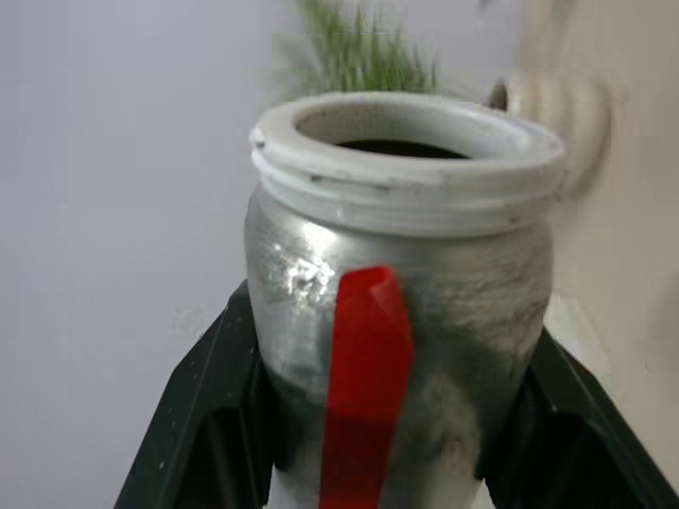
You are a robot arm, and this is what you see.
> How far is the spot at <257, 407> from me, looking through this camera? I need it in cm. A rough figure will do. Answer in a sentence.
The camera's distance to the spot at <257, 407> comes out to 6 centimetres.
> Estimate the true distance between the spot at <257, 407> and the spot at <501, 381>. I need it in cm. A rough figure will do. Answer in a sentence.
From the spot at <257, 407> to the spot at <501, 381> it is 3 centimetres.
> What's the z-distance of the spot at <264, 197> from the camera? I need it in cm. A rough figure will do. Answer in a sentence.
The range from the camera to the spot at <264, 197> is 6 centimetres.
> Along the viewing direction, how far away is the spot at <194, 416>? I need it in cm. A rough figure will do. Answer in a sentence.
From the viewpoint of this photo, the spot at <194, 416> is 6 centimetres away.
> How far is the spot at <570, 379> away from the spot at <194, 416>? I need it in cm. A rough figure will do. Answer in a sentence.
The spot at <570, 379> and the spot at <194, 416> are 6 centimetres apart.
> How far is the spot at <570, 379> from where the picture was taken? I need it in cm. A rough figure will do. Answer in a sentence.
The distance between the lens and the spot at <570, 379> is 6 centimetres.
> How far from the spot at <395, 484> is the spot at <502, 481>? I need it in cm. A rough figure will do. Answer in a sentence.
The vector from the spot at <502, 481> to the spot at <395, 484> has a length of 2 centimetres.
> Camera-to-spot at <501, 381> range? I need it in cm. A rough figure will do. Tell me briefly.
The depth of the spot at <501, 381> is 6 centimetres.
